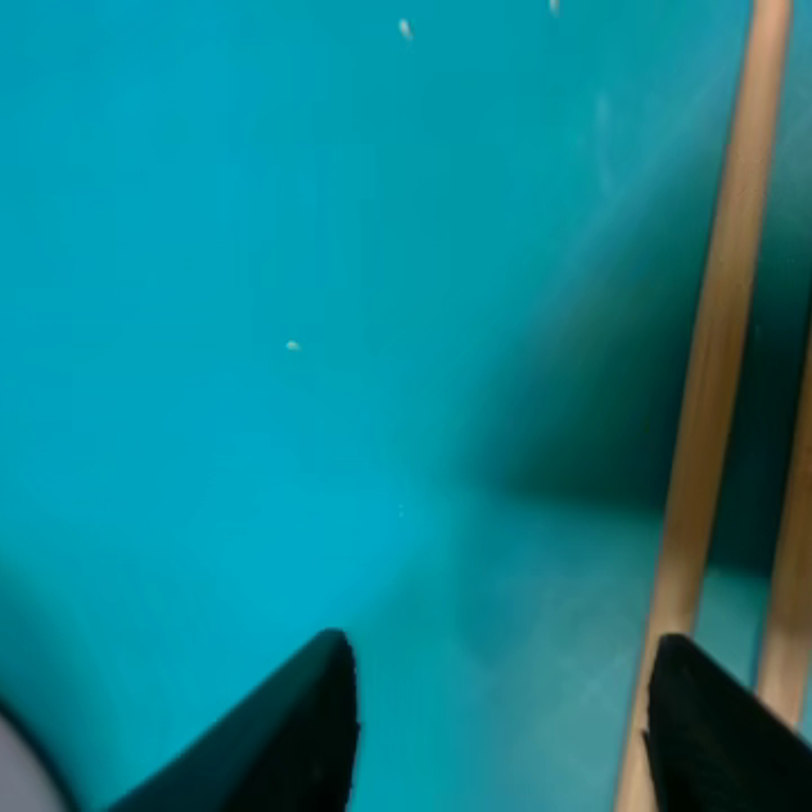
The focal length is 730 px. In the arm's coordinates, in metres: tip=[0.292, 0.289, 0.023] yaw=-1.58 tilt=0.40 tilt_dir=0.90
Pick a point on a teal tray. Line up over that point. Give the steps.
Teal tray: pixel (267, 249)
Going straight down, the gripper lands at: (554, 580)
Error right in the image: about -0.054 m
Error up in the image: about 0.055 m
Image right, in the arm's axes = (cos(yaw), sin(yaw)) = (cos(-1.58), sin(-1.58)) = (-0.009, -1.000)
Image up, in the arm's axes = (-sin(yaw), cos(yaw)) = (1.000, -0.009)
Move = error right * image right + error up * image up = -0.054 * (-0.009, -1.000) + 0.055 * (1.000, -0.009) = (0.055, 0.054) m
Target = tip + move = (0.292, 0.289) + (0.055, 0.054) = (0.347, 0.343) m
Length of the move = sqrt(0.055^2 + 0.054^2) = 0.077 m
Lined up before moving (within 0.02 m)? 0.077 >= 0.02, so no
